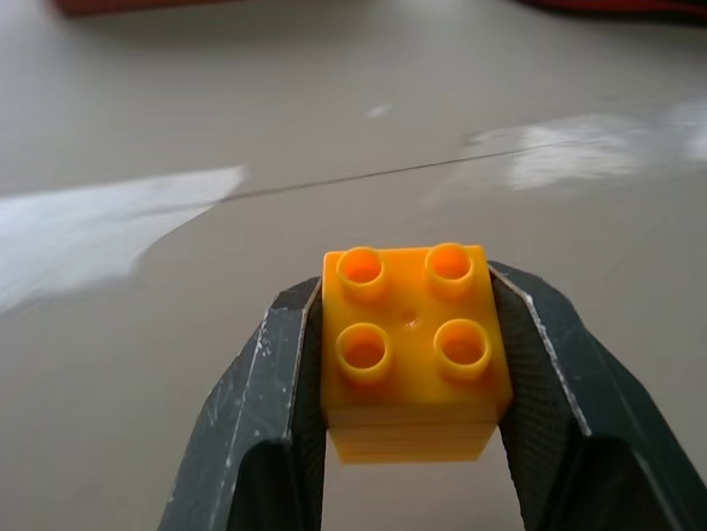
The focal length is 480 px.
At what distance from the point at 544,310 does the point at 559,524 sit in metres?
0.03

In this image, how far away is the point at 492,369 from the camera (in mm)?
79

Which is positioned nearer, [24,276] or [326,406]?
[326,406]

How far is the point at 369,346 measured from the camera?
82 mm

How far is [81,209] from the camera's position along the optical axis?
19.0cm

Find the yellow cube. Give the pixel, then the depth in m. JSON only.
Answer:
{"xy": [413, 348], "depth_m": 0.082}

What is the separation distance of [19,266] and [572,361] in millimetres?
183

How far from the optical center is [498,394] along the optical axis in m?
0.08

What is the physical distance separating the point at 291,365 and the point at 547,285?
45 mm

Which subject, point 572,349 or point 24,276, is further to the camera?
point 24,276

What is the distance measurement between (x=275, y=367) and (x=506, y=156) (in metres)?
0.19

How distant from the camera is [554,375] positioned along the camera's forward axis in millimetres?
63

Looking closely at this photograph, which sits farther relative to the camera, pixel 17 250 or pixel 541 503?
pixel 17 250

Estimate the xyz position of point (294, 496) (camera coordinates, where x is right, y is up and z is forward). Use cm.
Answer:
(-0.8, -3.0, 6.3)

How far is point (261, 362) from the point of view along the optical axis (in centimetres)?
6.8

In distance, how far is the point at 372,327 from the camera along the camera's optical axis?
0.08m

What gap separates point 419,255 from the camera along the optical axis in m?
0.09

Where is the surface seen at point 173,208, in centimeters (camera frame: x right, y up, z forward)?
(-7.2, 2.3, 19.1)
